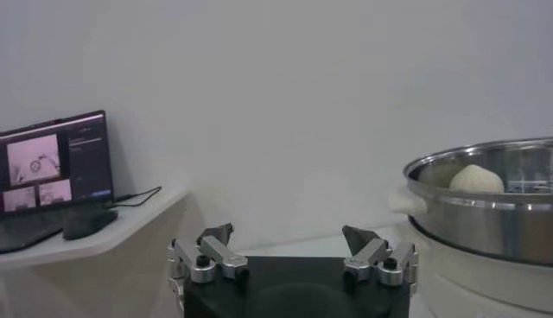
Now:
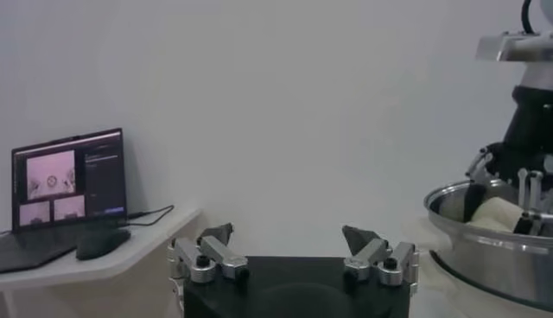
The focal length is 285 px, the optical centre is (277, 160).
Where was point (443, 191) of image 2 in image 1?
[422, 161]
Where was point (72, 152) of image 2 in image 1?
[54, 136]
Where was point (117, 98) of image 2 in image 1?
[98, 80]
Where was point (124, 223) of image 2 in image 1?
[112, 205]
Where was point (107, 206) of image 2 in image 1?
[94, 190]
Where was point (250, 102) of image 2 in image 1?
[234, 80]
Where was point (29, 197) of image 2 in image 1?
[13, 183]
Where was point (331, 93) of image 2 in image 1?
[315, 70]
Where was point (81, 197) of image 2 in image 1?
[67, 181]
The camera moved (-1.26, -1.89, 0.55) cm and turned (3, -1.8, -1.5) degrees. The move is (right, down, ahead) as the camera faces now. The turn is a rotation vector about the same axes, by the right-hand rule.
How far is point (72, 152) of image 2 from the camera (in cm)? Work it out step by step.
Same point in image 1: (54, 136)
Lens distortion: small
With the camera's turn undone = (54, 136) rotated by (-3, 1.8, 1.5) degrees = (69, 146)
Parallax in y = 146 - 152 = -6 px, too small to triangulate
Estimated depth: about 79.2 cm
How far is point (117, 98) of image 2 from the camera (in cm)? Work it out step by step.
Same point in image 1: (98, 80)
Lens distortion: small
With the camera's turn undone = (98, 80) rotated by (-3, 1.8, 1.5) degrees = (114, 93)
Parallax in y = 93 - 98 = -5 px, too small to triangulate
Estimated depth: about 80.2 cm
